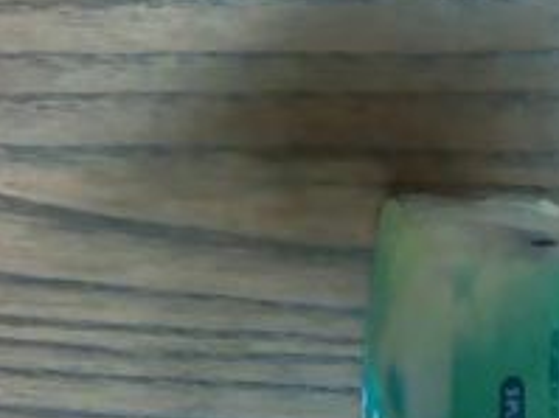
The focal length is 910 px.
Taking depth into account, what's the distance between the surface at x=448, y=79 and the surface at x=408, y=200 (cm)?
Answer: approx. 2 centimeters
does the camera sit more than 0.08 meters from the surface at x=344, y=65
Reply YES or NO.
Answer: YES
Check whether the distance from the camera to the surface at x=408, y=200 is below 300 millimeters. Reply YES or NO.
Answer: YES
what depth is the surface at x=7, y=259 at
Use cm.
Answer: approx. 15 centimeters
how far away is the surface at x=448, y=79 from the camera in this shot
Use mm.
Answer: approx. 134 millimeters
